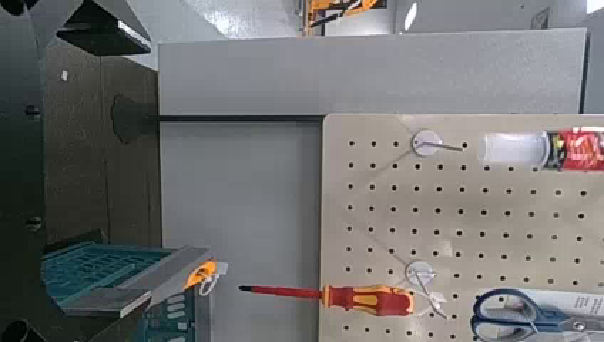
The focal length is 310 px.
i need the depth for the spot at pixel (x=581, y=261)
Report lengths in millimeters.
approx. 391 millimeters

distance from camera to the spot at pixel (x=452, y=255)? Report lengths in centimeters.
approx. 41.2 centimeters

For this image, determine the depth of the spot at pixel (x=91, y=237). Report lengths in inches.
approx. 15.4 inches

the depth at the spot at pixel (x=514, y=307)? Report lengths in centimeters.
approx. 32.6 centimeters

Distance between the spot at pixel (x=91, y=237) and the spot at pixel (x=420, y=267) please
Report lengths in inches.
approx. 17.0 inches

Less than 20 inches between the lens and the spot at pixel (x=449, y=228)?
yes

